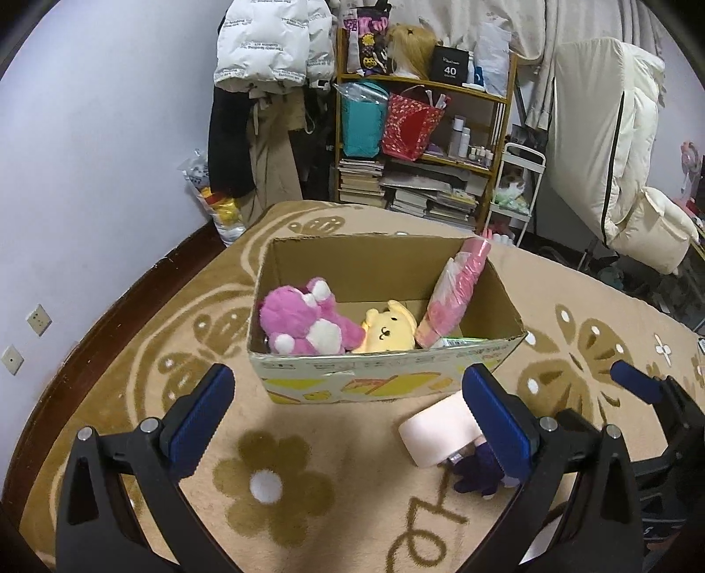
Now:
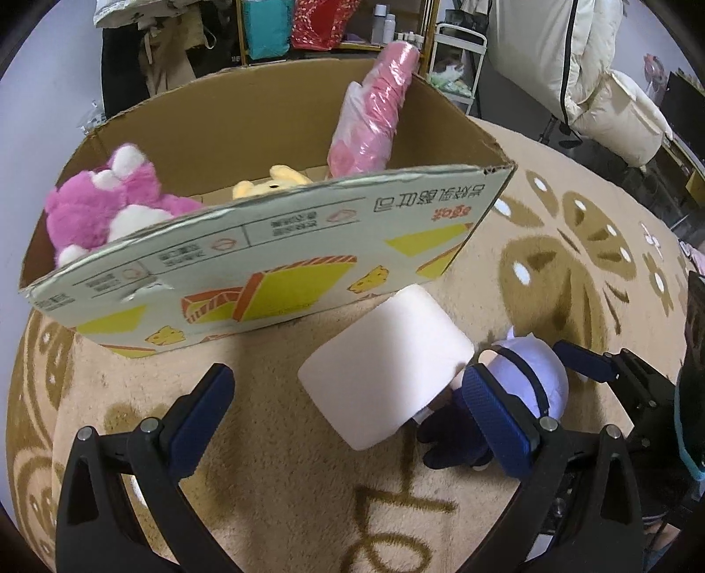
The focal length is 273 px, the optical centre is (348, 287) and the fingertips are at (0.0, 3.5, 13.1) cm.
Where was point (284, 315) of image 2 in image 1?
[390, 396]
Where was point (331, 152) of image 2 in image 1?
[430, 306]
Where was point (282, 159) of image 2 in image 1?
[393, 292]
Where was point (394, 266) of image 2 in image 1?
[456, 379]
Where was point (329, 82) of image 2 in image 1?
[432, 251]
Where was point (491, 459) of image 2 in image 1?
[495, 491]
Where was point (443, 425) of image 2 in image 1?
[468, 467]
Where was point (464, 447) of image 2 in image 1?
[480, 482]
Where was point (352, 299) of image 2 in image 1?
[428, 392]
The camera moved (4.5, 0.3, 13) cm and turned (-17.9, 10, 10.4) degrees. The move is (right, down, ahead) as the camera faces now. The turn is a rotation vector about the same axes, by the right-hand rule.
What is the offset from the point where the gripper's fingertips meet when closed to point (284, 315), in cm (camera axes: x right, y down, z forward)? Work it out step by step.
Same point in image 1: (390, 396)
Lens distortion: too large to triangulate
Depth: about 16.0 cm
Right of the camera: about -3.9 cm
Down from the camera: about 1.7 cm
From the fingertips = (right, down, depth) - fingertips = (-3.9, 1.7, 16.0) - (0.0, 3.5, 13.1) = (-3.9, -1.8, 2.9) cm
If I closed now, would that point be between the fingertips? no
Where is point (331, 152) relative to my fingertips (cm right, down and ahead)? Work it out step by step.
Same point in image 1: (430, 306)
Lens distortion: too large to triangulate
Depth: about 15.9 cm
Right of the camera: about -1.1 cm
Down from the camera: about -8.6 cm
From the fingertips = (right, down, depth) - fingertips = (-1.1, -8.6, 15.9) - (0.0, 3.5, 13.1) = (-1.1, -12.1, 2.8) cm
If I closed now, would that point be between the fingertips? no
